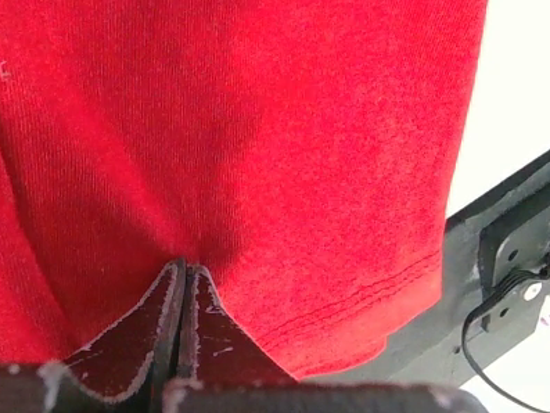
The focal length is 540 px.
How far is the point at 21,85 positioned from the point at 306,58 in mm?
68

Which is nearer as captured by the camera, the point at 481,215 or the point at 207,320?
the point at 207,320

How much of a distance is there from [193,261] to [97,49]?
6.2cm

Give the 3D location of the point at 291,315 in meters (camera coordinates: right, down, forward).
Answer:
(0.005, 0.035, 0.175)

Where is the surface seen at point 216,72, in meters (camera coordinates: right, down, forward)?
(-0.014, -0.031, 0.124)

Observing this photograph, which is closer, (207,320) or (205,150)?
(207,320)

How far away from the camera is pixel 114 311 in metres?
0.14

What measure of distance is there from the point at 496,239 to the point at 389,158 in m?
0.09

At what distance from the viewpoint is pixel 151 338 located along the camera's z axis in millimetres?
88

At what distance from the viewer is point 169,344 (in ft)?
0.30

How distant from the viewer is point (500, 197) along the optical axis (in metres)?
0.23

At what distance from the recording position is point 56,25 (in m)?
0.10

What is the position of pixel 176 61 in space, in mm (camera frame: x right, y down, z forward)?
(-22, -32, 119)

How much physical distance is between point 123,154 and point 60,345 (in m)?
0.05

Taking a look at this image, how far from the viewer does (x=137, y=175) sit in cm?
12.7

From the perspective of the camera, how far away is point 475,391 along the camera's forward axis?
1.064 feet

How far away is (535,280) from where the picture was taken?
25.7 centimetres

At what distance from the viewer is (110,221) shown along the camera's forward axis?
126 mm

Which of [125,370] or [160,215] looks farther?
[160,215]

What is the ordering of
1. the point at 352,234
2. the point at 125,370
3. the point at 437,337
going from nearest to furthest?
1. the point at 125,370
2. the point at 352,234
3. the point at 437,337

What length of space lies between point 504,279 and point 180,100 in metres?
0.18

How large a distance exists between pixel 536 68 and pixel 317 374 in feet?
0.44

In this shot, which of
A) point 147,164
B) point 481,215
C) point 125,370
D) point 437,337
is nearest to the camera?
point 125,370
